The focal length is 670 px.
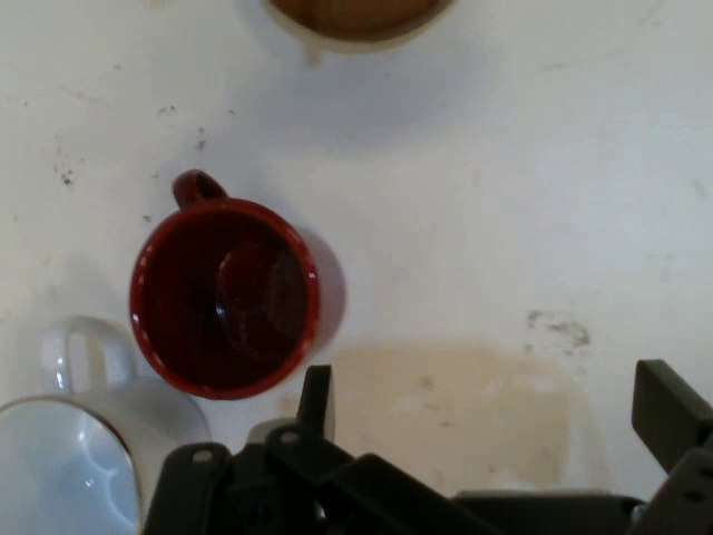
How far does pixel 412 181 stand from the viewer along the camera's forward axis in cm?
40.3

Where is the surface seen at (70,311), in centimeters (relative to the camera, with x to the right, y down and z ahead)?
(-18.9, 3.0, 44.7)

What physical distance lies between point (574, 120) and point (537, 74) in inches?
1.35

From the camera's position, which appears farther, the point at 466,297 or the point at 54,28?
the point at 54,28

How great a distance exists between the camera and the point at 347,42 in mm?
413

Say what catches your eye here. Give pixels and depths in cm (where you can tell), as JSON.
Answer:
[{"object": "white mug", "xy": [79, 450]}, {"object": "red mug", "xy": [224, 297], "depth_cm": 42.5}]

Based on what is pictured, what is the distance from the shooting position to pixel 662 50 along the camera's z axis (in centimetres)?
37.5

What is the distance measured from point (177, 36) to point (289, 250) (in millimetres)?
157

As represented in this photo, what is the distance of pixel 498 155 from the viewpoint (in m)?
0.393

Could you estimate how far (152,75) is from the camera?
439 mm

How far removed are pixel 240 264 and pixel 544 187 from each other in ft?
0.621

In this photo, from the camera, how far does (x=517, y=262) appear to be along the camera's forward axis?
0.389m

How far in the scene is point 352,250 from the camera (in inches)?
16.14

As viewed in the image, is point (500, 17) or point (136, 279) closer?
point (136, 279)

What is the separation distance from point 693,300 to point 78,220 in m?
0.377

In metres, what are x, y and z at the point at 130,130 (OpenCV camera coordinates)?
(-0.147, -0.088, 0.441)

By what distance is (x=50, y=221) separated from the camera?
0.451 meters
